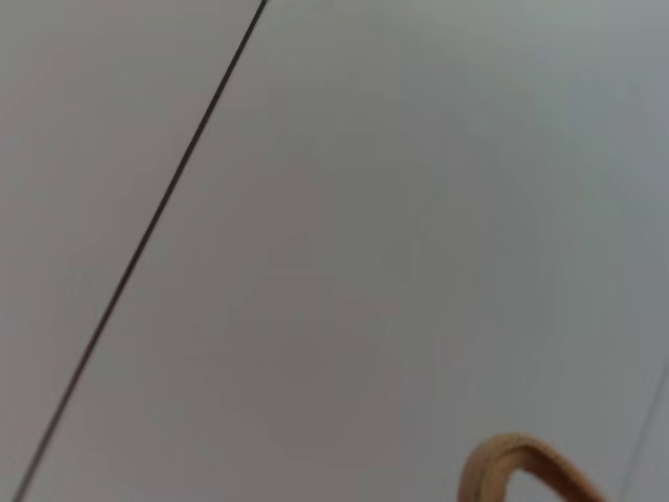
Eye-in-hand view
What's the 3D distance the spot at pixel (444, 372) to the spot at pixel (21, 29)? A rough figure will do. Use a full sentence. The distance from the spot at pixel (444, 372) to the spot at pixel (21, 29) is 287 millimetres.
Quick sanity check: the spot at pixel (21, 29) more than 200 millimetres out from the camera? Yes.
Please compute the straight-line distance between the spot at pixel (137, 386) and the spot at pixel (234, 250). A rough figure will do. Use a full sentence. Taking depth into account, the spot at pixel (137, 386) and the spot at pixel (234, 250) are 85 millimetres apart.
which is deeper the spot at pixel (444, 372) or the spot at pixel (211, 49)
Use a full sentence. Between the spot at pixel (444, 372) and the spot at pixel (211, 49), the more distant from the lens is the spot at pixel (444, 372).
